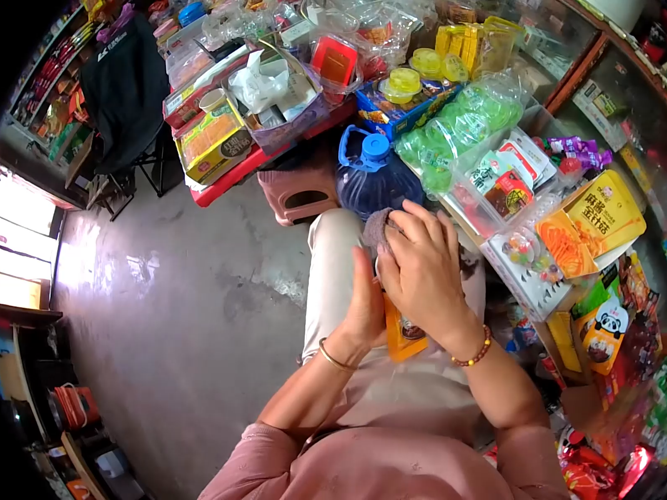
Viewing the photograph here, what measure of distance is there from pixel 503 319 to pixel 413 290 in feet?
2.572

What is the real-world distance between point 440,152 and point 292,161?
18.07 inches

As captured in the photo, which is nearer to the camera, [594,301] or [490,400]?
[490,400]

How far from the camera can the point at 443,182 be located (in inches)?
18.96

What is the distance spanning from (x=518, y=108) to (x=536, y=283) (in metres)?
0.356

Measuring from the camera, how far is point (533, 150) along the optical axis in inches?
14.24

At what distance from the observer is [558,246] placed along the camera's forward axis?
27.7 centimetres

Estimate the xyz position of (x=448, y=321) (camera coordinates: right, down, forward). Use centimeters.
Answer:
(11.1, 7.0, 22.5)

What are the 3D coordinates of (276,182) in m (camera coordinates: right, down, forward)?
(-0.186, -0.213, 0.788)

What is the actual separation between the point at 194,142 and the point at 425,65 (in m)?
0.532

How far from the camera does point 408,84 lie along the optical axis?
0.414 metres

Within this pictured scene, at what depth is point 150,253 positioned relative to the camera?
116.6 centimetres

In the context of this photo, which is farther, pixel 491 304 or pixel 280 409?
pixel 491 304

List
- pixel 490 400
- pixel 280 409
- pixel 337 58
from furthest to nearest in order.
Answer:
pixel 337 58, pixel 280 409, pixel 490 400

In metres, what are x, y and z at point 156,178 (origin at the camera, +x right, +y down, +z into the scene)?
(-1.116, -0.447, 1.271)

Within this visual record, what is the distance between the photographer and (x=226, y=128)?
0.484 meters

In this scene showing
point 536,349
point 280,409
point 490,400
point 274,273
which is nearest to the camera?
point 490,400

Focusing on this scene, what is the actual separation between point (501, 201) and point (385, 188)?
0.862 feet

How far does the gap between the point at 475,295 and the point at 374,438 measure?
35.6 cm

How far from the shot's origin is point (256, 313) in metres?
0.969

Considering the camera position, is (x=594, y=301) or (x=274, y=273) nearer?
(x=594, y=301)

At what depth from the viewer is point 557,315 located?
0.350 meters

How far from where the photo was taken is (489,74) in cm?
40.0
